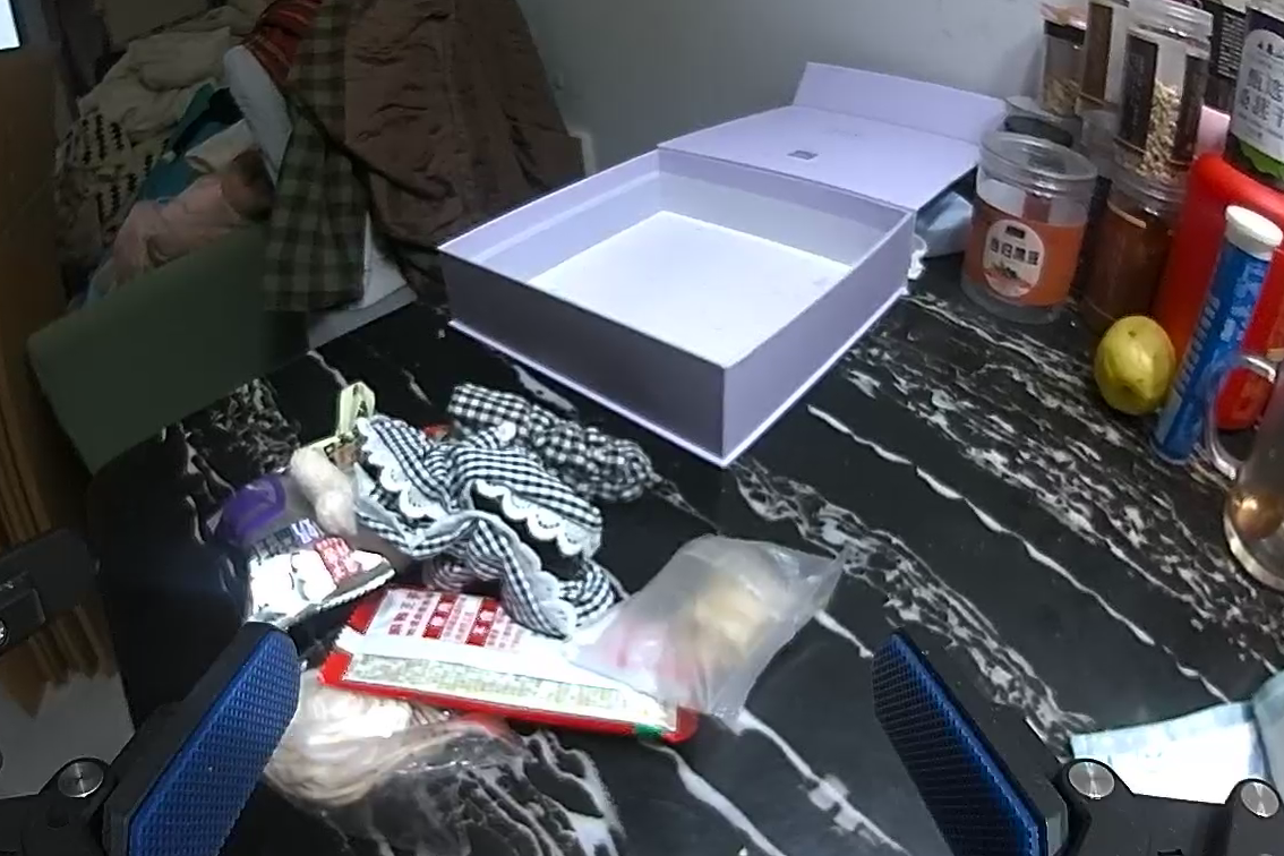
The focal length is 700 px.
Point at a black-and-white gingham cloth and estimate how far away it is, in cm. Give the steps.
Pixel: (597, 463)
Endpoints: (448, 403), (649, 486)
Apparent span = √((649 - 448)² + (486 - 403)²) = 217 px
True span ≈ 9.8 cm
Distance from the camera = focal length × true span / apparent span = 700 × 9.8 / 217 = 31.6 cm
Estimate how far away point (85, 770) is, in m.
0.06
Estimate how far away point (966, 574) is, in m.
0.27
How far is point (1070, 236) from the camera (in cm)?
35.7
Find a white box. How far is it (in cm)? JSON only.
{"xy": [691, 284], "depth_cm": 46.3}
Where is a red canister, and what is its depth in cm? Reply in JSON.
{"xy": [1181, 300], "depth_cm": 29.4}
